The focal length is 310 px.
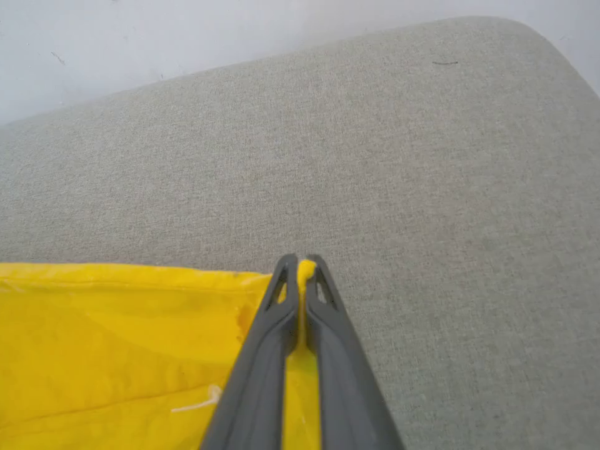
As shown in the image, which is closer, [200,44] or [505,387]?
[505,387]

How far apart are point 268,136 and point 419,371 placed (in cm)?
19.4

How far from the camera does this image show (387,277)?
0.591 ft

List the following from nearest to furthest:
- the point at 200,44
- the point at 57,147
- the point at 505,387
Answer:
the point at 505,387 < the point at 57,147 < the point at 200,44

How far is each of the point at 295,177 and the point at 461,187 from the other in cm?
11.3

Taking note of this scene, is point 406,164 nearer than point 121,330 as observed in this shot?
No

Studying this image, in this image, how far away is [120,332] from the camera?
6.88 inches

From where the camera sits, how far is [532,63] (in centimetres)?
25.6

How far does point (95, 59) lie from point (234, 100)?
28.9 centimetres

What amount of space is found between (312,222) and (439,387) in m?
0.116

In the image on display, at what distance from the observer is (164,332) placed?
16.8cm

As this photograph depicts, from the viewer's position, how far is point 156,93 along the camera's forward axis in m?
0.321

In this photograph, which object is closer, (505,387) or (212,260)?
(505,387)

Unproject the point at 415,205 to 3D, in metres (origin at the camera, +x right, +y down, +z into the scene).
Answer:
(0.076, -0.012, 0.199)

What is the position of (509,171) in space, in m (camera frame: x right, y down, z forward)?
(0.141, -0.036, 0.203)

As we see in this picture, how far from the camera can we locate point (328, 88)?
0.269m

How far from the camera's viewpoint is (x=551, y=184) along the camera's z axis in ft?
0.643

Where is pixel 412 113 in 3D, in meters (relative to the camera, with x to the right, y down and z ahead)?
(0.088, -0.088, 0.239)

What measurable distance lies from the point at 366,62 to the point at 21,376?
0.353m

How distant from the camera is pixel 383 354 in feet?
0.538

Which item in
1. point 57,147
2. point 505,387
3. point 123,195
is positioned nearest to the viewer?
point 505,387

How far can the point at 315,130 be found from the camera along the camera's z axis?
0.244 meters

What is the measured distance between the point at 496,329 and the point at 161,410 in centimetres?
18.4
